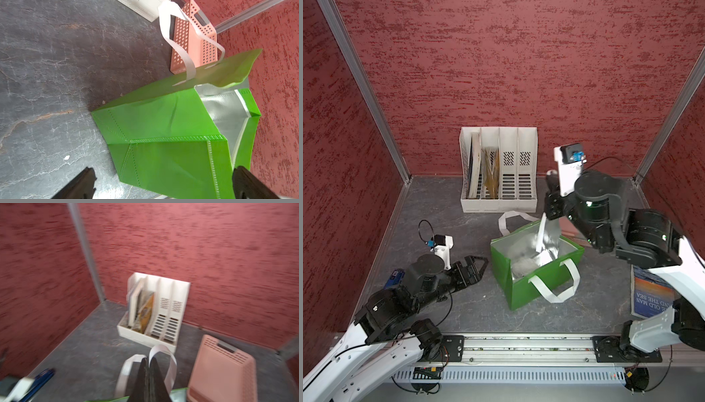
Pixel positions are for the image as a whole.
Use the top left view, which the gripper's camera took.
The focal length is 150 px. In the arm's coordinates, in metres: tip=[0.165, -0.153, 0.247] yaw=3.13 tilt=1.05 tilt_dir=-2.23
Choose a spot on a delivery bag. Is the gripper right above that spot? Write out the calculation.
Delivery bag: at (171, 124)
Spot straight below the gripper: (65, 152)
Error right in the image ~ 0.061 m
Error up in the image ~ 0.037 m
Image right, in the arm's axes = (cos(yaw), sin(yaw)) = (cos(3.13), sin(3.13)) = (-1.000, 0.012)
Image up, in the arm's axes = (-sin(yaw), cos(yaw)) = (-0.012, -1.000)
Move = error right * image right + error up * image up = 0.061 * (-1.000, 0.012) + 0.037 * (-0.012, -1.000) = (-0.061, -0.036) m
Target = tip + move = (0.165, -0.153) + (-0.061, -0.036) = (0.104, -0.189) m
Length of the move = sqrt((-0.061)**2 + (-0.036)**2) = 0.071 m
Lined up (within 0.02 m)? 0.071 >= 0.02, so no
